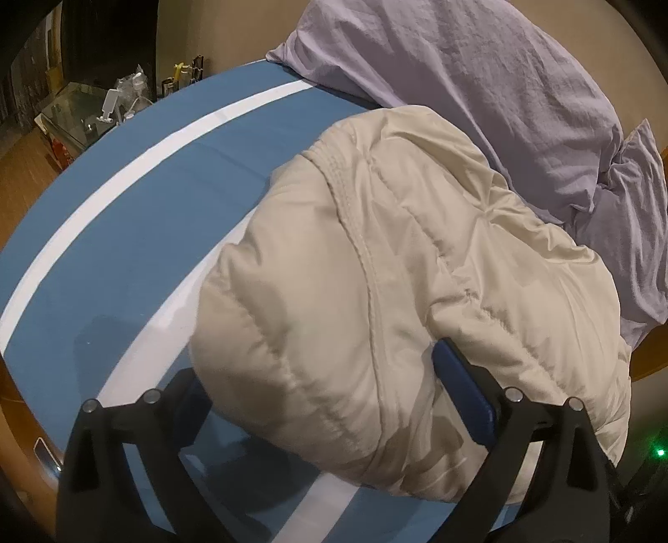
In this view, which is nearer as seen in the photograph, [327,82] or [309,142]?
[309,142]

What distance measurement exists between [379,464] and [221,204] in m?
0.19

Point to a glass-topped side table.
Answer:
(79, 121)

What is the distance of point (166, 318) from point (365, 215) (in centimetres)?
12.6

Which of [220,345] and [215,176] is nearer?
[220,345]

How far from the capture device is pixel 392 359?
103 millimetres

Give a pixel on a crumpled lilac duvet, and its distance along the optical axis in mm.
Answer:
(501, 96), 235 mm

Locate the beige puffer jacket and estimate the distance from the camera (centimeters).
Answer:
[376,259], 11.7 centimeters

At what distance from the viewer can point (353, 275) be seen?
104mm

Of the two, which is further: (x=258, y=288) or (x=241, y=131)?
(x=241, y=131)

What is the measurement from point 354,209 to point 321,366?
7.2cm

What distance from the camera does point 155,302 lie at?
12.9 centimetres

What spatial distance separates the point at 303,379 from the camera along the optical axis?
0.258ft

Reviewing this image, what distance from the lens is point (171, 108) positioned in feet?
0.67

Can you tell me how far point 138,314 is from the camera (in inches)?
4.80

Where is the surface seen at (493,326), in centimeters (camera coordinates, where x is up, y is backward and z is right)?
(-2.7, -11.0, 8.1)

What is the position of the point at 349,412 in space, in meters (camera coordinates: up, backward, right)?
(-0.050, -0.082, 0.006)

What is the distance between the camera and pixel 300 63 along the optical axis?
11.40 inches

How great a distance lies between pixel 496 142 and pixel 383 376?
0.37m

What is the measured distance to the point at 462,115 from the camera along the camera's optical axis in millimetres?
275
